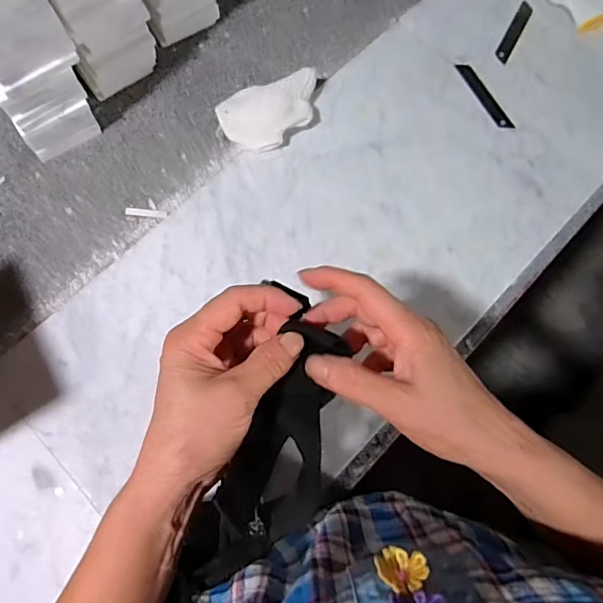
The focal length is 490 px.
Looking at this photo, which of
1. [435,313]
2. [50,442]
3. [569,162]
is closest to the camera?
[50,442]

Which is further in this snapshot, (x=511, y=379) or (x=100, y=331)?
(x=511, y=379)

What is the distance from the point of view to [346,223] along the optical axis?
1.744ft

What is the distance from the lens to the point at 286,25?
0.60 meters

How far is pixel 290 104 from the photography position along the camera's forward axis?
52.9 cm

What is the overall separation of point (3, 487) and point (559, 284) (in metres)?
1.45

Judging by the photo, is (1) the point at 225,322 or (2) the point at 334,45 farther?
(2) the point at 334,45

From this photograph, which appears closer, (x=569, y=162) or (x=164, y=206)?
(x=164, y=206)

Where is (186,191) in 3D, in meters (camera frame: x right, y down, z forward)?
(-0.129, -0.123, 0.533)

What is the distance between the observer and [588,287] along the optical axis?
1.47m

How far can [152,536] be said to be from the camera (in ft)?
0.86

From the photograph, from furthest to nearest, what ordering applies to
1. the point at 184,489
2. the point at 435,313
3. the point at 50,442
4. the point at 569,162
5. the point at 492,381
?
the point at 492,381 > the point at 569,162 > the point at 435,313 > the point at 50,442 > the point at 184,489

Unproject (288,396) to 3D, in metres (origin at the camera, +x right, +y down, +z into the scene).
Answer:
(-0.008, 0.058, 0.306)

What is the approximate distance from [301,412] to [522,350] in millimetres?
1254

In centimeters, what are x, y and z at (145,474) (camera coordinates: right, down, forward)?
(-8.2, 9.1, 25.9)

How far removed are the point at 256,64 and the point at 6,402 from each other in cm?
47.1

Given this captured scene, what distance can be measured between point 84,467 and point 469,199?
480mm

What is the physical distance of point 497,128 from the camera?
1.898 ft

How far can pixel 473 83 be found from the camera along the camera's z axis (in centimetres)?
58.9

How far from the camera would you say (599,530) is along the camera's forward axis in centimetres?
27.6

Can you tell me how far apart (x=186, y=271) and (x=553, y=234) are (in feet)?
1.30

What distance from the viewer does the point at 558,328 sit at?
146.7cm

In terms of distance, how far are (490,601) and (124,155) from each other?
51.9 cm
